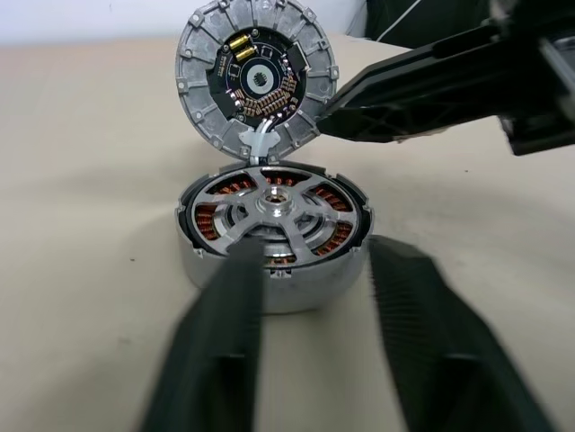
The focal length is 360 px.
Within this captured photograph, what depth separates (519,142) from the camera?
0.439ft

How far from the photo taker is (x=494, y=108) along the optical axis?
4.99 inches

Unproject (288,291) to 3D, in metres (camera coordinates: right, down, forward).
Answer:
(0.000, 0.029, 0.143)

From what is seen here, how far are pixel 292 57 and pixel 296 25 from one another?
1.7 centimetres

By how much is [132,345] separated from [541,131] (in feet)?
0.58

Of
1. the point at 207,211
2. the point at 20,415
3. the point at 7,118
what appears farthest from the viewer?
the point at 7,118

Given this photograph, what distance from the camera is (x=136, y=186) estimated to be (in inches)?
8.90

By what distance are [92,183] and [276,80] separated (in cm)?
13.4

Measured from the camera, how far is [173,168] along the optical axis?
0.25 metres

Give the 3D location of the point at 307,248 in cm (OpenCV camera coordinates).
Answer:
(0.8, 1.3, 14.9)

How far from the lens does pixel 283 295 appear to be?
0.14 meters

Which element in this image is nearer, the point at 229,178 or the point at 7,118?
the point at 229,178

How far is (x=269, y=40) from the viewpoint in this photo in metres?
0.20

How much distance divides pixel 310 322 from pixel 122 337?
0.08 metres

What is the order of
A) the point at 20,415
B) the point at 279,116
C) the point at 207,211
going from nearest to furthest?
the point at 20,415
the point at 207,211
the point at 279,116

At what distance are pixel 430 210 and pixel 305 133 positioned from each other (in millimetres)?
94

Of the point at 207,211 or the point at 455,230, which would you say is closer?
the point at 207,211

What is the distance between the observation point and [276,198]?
172mm

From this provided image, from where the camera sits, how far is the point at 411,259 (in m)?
0.09

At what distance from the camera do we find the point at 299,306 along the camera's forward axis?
150 millimetres

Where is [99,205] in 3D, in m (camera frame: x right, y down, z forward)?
(-0.113, -0.008, 0.209)

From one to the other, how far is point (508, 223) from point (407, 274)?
0.17m

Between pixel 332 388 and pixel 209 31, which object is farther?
pixel 209 31
